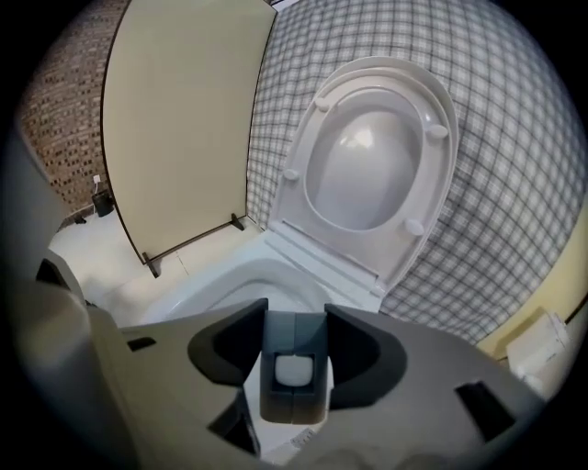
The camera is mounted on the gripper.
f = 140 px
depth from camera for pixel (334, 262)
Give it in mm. 325 mm
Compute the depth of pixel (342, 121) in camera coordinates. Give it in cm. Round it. 28 cm
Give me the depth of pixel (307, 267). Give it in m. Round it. 0.33 m
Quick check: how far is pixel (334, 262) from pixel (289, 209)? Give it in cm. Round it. 19 cm
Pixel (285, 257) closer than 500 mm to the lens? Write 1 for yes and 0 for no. 1
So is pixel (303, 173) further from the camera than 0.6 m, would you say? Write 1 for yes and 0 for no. 0
